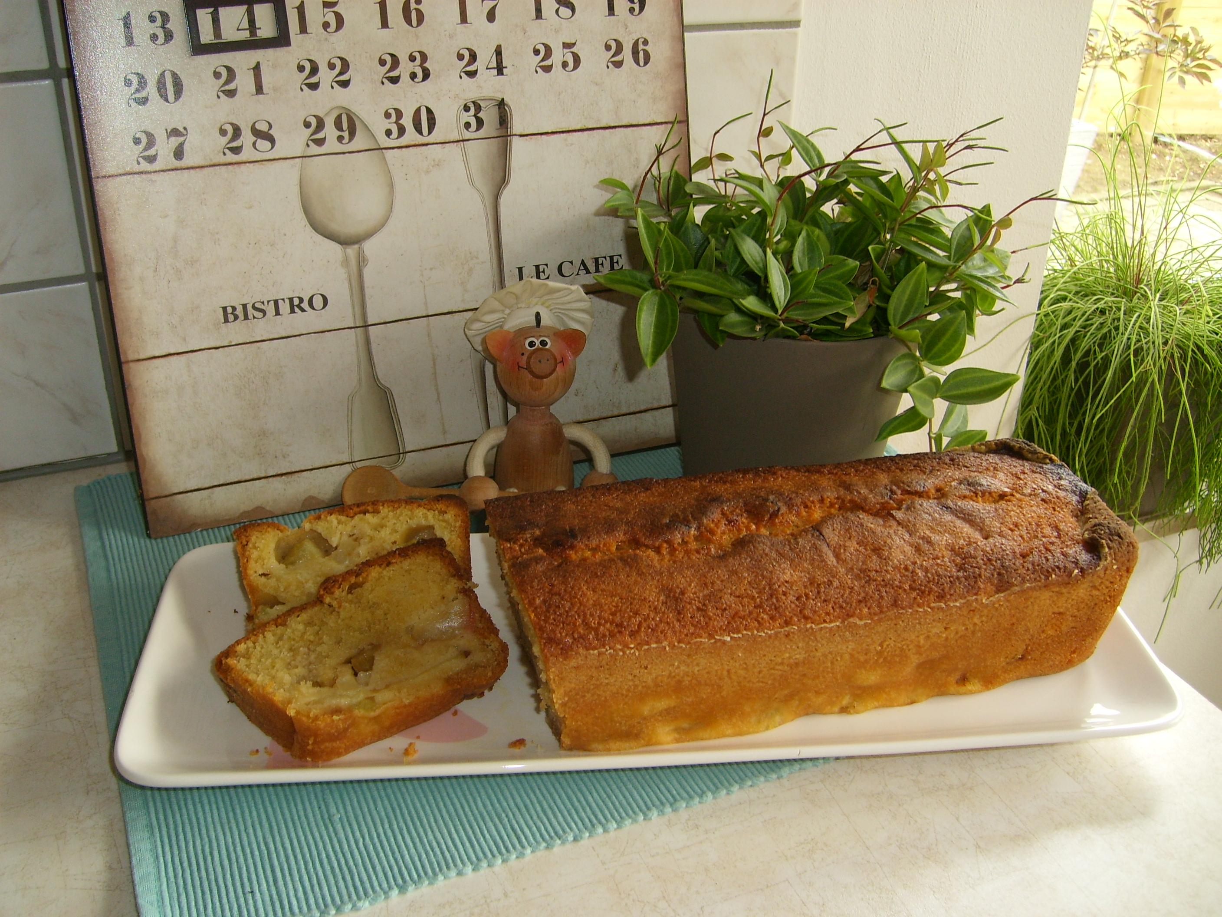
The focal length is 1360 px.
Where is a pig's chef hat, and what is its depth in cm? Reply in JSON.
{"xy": [530, 309], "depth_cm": 57.2}
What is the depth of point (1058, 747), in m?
0.501
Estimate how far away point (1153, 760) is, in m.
0.497
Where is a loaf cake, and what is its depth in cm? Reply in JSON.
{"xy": [806, 587], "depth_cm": 48.3}
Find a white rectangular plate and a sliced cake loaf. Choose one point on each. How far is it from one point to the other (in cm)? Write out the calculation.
White rectangular plate: at (504, 718), depth ≈ 50.1 cm
Sliced cake loaf: at (366, 655), depth ≈ 50.8 cm
Offset in the image plane ≈ 5.7 cm
Depth offset = 50.8 - 50.1 = 0.7 cm
Straight-line distance = sqrt(offset in the image plane^2 + depth offset^2) = sqrt(5.7^2 + 0.7^2) = 5.7 cm
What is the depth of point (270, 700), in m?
0.475
